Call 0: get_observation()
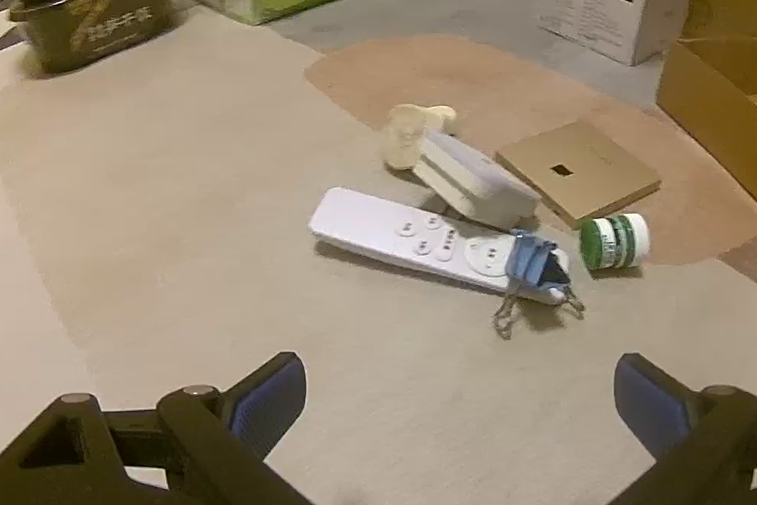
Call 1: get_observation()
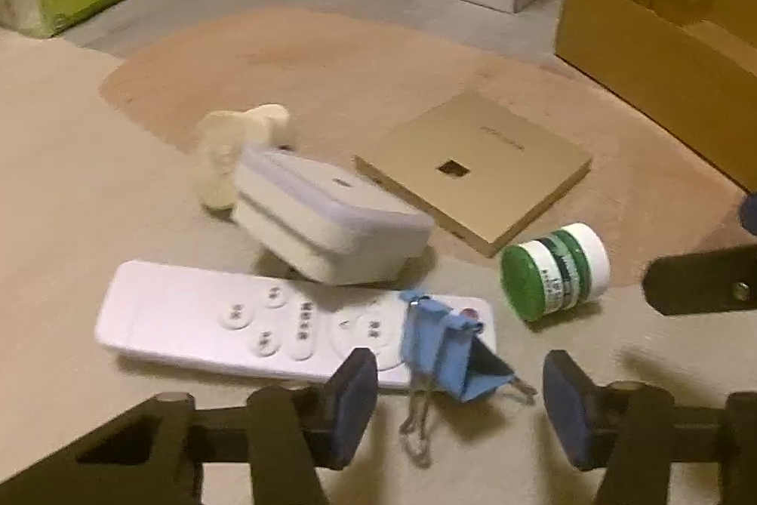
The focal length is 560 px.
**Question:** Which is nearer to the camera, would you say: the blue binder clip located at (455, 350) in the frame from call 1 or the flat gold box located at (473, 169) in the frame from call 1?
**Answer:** the blue binder clip

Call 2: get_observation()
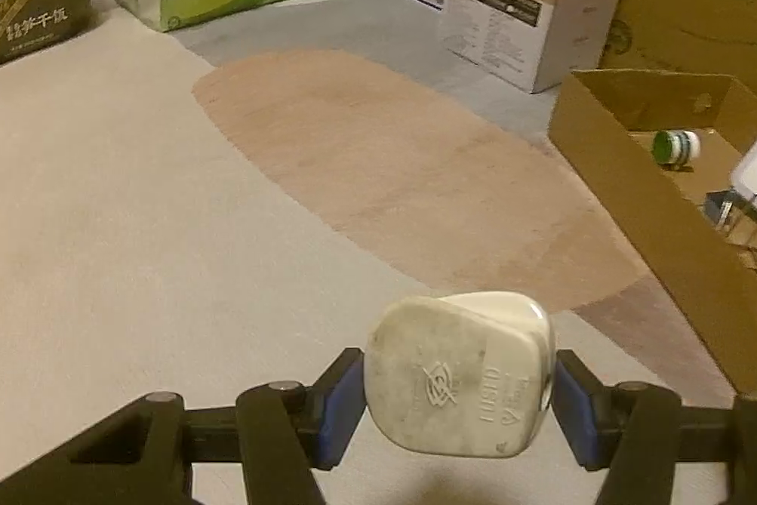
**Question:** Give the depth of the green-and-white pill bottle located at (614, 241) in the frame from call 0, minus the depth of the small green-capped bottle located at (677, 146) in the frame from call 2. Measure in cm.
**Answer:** -15.1 centimeters

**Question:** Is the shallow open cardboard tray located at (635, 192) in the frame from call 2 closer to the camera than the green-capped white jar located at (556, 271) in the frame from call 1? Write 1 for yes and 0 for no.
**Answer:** 0

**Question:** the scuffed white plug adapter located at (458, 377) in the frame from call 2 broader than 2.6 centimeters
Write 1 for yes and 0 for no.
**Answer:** 1

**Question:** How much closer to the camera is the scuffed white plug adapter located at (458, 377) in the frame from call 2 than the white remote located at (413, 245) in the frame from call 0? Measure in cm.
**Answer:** 17.5 centimeters

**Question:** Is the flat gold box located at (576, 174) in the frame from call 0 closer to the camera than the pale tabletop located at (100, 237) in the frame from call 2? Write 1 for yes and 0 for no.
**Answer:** 0

